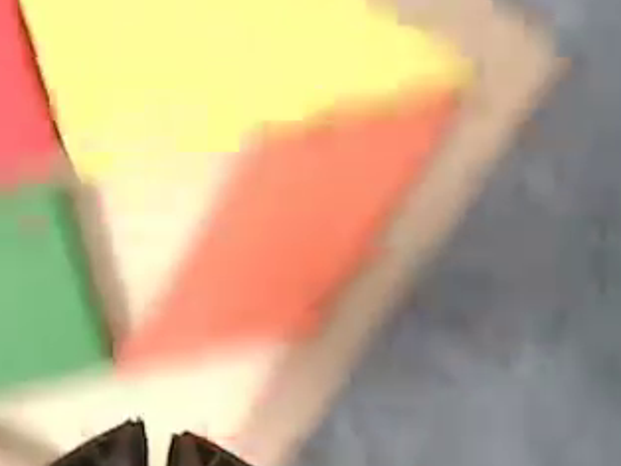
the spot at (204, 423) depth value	6.6 in.
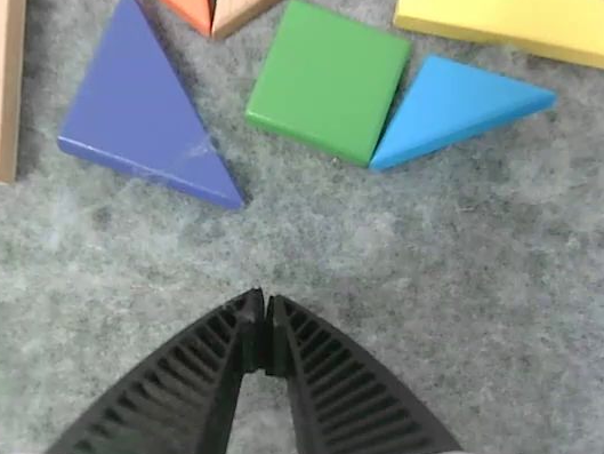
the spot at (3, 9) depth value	5.3 in.
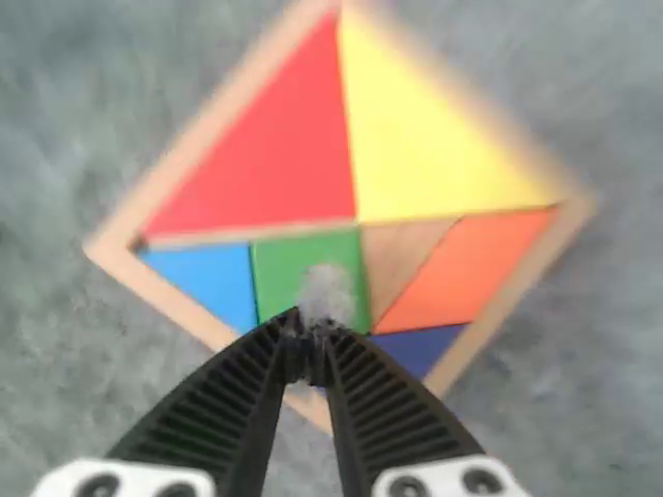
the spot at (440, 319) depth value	6.2 in.
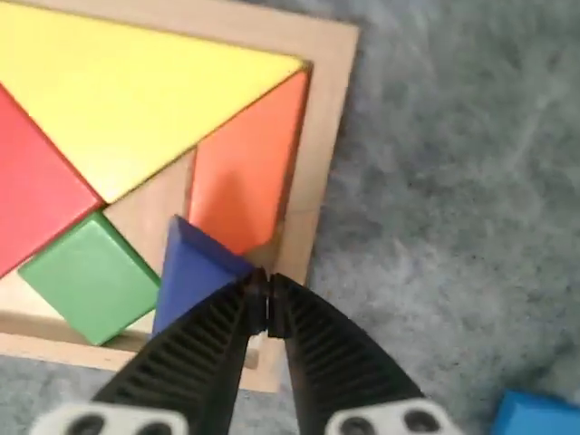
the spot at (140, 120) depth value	4.5 in.
